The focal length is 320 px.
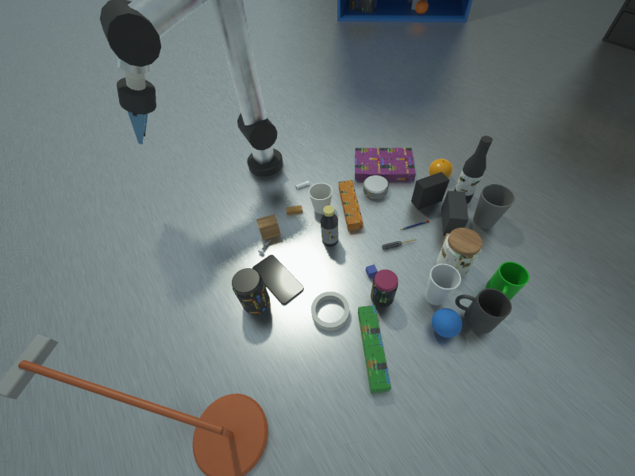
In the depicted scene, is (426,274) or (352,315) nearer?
(352,315)

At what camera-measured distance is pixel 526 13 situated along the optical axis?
6.196 ft

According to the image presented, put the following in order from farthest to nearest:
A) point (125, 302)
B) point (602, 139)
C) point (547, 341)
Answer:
point (602, 139) > point (125, 302) > point (547, 341)

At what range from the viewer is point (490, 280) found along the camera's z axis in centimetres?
83.8

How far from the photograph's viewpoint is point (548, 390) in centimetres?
71.1

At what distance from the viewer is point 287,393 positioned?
740 millimetres

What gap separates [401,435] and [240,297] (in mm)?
465

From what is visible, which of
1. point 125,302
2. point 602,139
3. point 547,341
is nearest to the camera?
point 547,341

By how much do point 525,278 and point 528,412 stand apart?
0.987 feet

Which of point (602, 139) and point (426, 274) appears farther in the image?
point (602, 139)

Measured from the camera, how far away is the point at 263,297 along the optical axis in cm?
82.0

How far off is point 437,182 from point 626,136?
33.13 inches

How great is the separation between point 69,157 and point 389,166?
129.5 cm

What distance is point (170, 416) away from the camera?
47.9cm

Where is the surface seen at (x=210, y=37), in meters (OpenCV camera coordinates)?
(-0.651, -1.222, 1.952)

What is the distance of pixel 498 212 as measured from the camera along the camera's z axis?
2.969 feet

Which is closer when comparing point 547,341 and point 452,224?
point 547,341

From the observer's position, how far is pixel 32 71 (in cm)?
182.6

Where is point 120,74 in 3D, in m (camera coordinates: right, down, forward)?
(-1.071, -0.890, 1.738)

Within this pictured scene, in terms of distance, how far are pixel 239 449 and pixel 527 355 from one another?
685mm

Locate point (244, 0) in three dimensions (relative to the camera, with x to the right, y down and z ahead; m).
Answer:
(-0.522, -1.710, 2.303)

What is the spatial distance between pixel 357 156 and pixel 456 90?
662 millimetres

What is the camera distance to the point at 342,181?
1094mm
